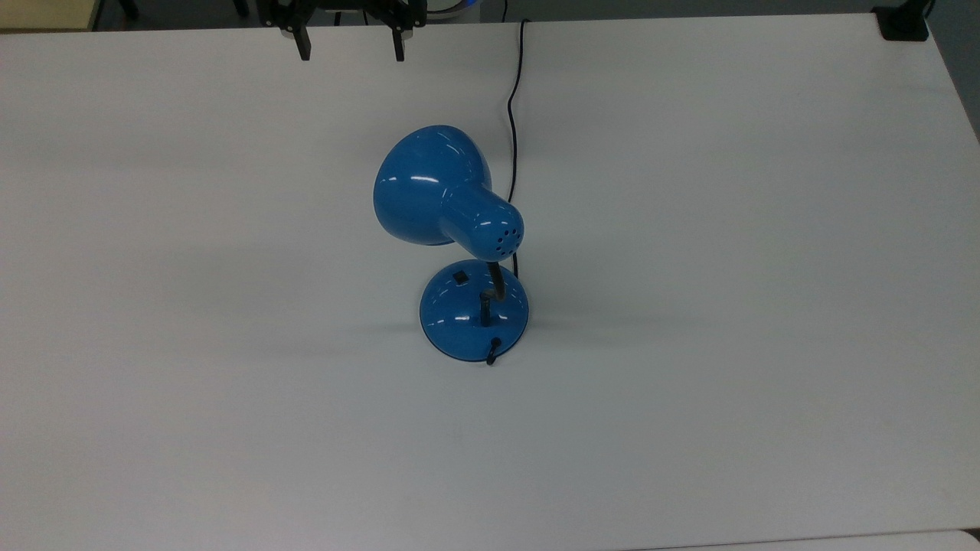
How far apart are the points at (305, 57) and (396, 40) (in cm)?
9.4
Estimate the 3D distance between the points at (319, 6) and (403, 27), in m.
0.08
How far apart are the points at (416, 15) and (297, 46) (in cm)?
12.3
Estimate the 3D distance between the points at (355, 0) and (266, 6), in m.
0.08
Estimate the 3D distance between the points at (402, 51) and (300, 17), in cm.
10.0
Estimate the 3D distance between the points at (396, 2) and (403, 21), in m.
0.02
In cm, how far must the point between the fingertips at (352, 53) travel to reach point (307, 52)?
4.3
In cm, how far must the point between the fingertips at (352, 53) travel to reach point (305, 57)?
4.5
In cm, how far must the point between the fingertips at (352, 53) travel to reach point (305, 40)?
4.5
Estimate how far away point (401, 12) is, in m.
0.63
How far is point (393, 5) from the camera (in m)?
0.63
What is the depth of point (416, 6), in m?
0.61
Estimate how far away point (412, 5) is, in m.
0.61
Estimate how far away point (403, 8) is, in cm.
63.1
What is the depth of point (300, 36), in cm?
64.3
